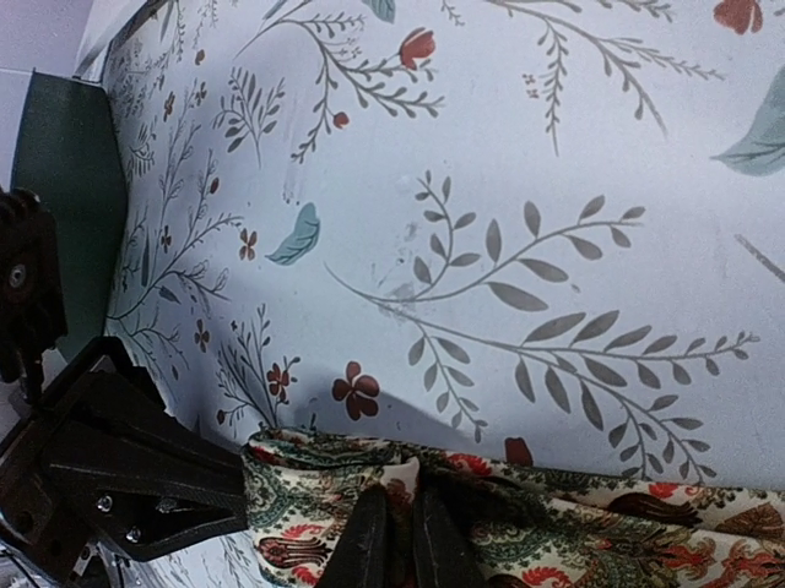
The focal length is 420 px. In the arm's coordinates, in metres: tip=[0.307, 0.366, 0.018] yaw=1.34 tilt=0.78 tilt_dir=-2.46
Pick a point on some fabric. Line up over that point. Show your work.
Fabric: pixel (459, 226)
Where the gripper would land: (419, 493)
Gap right in the image ≈ 0.013 m
Gap up in the image ≈ 0.067 m
Image right, in the arm's axes = (cos(yaw), sin(yaw)) = (cos(1.34), sin(1.34)) = (0.229, 0.973)
Image up, in the arm's axes = (-sin(yaw), cos(yaw)) = (-0.973, 0.229)
Move = gap right × image right + gap up × image up = 0.013 × (0.229, 0.973) + 0.067 × (-0.973, 0.229) = (-0.062, 0.028) m
Target = tip + move = (0.307, 0.366) + (-0.062, 0.028) = (0.245, 0.394) m
Length of the move = √((-0.062)² + 0.028²) = 0.068 m
Already lined up (within 0.02 m)? 0.068 ≥ 0.02, so no
